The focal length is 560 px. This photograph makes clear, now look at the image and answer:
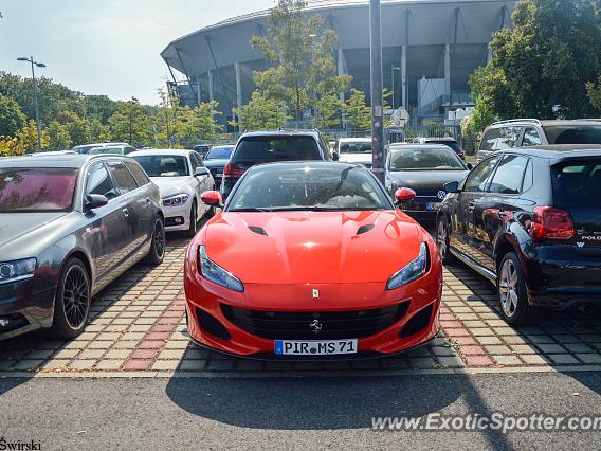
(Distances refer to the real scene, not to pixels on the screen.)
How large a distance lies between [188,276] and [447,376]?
200 centimetres

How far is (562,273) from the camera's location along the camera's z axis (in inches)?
177

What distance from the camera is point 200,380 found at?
13.0ft

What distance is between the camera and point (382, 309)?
3827 millimetres

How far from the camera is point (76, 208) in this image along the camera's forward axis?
545 cm

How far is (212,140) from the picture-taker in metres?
50.2

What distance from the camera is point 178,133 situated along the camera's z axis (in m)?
47.0

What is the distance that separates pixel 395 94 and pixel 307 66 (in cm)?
3933

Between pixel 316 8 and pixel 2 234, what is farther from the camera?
pixel 316 8

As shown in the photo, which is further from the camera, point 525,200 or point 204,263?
point 525,200

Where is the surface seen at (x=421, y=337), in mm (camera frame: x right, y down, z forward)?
(859, 792, 4009)

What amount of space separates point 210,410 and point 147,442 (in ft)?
1.57

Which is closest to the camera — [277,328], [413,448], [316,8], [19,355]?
[413,448]

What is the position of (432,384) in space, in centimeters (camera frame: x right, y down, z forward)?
(89, 108, 383)

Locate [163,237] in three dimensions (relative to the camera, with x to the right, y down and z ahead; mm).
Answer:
(-2035, 180, 8288)

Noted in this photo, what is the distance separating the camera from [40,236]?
15.2ft

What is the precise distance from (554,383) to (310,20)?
29.4 metres

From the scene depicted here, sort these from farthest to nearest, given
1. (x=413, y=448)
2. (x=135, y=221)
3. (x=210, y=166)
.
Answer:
1. (x=210, y=166)
2. (x=135, y=221)
3. (x=413, y=448)

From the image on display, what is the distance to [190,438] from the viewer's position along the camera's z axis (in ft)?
10.3

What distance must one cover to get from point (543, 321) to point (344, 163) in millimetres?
2512

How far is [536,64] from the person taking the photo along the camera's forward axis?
21.4m

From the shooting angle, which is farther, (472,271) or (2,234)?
(472,271)

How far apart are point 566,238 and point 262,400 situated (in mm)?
2727
